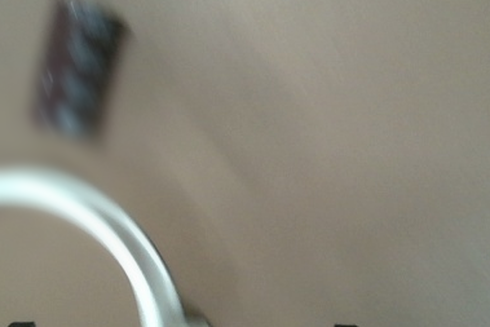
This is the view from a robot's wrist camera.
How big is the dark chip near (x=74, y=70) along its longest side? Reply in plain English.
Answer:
I'd say 63 millimetres.
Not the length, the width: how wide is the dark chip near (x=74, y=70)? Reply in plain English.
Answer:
About 34 millimetres across.
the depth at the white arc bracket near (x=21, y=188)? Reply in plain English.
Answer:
Close to 258 millimetres.
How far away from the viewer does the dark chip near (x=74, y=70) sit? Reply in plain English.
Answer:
Maybe 228 millimetres.
